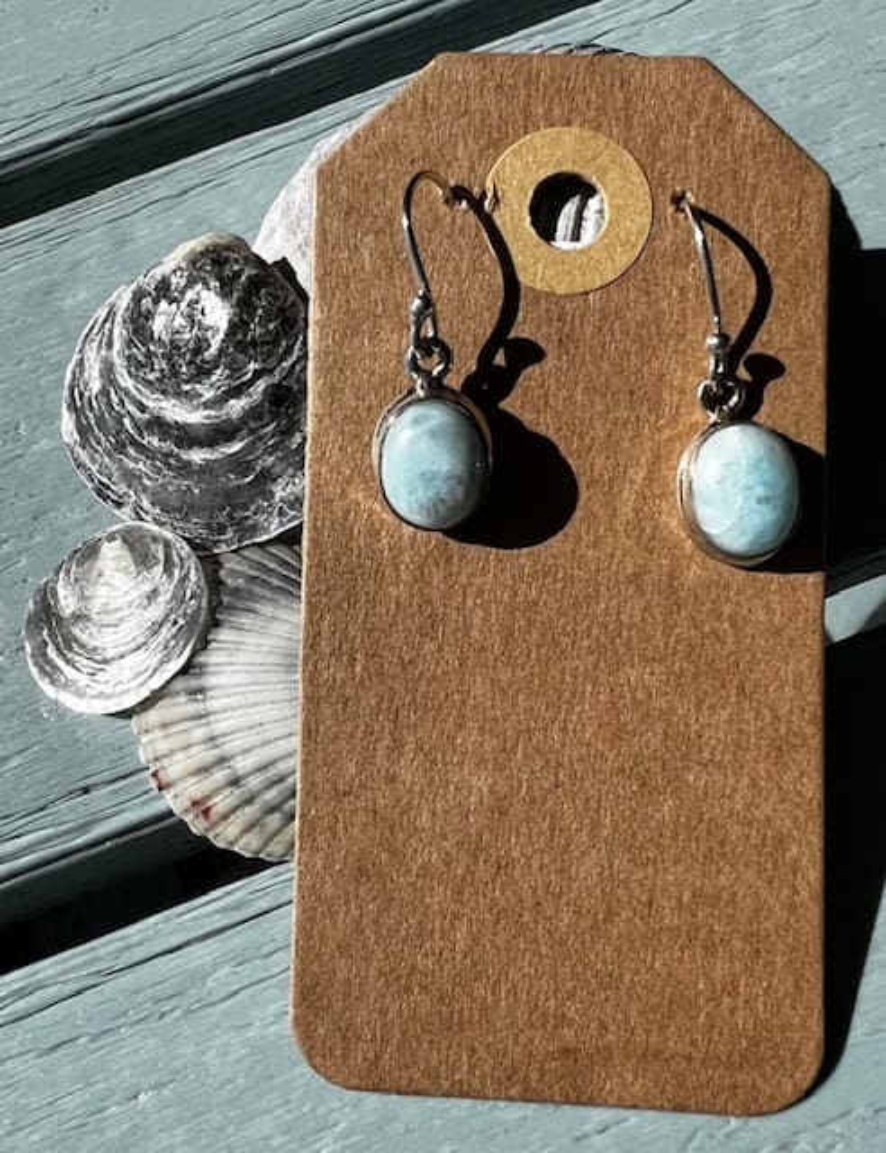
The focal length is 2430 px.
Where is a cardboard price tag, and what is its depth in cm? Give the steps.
Location: (560, 617)
Endpoints: (560, 1099), (568, 62)
Size in the image = √((568 - 560)² + (1099 - 62)²) = 1037 px
True size ≈ 9.5 cm
Distance from the camera = focal length × true size / size in the image = 2430 × 9.5 / 1037 = 22.3 cm
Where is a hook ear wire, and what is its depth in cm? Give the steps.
Location: (703, 254)
Endpoints: (685, 190), (723, 337)
Size in the image = √((723 - 685)² + (337 - 190)²) = 152 px
True size ≈ 1.4 cm
Distance from the camera = focal length × true size / size in the image = 2430 × 1.4 / 152 = 22.4 cm
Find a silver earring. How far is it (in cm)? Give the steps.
Location: (732, 454)
Endpoints: (685, 195), (750, 566)
Size in the image = √((750 - 685)² + (566 - 195)²) = 377 px
True size ≈ 3.3 cm
Distance from the camera = focal length × true size / size in the image = 2430 × 3.3 / 377 = 21.3 cm
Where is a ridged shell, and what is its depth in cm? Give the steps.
Location: (235, 712)
Endpoints: (216, 842), (260, 546)
Size in the image = √((260 - 216)² + (842 - 546)²) = 299 px
True size ≈ 2.9 cm
Distance from the camera = focal length × true size / size in the image = 2430 × 2.9 / 299 = 23.6 cm
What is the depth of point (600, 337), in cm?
22.2
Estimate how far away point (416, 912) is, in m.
0.224
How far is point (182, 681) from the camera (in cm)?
24.0
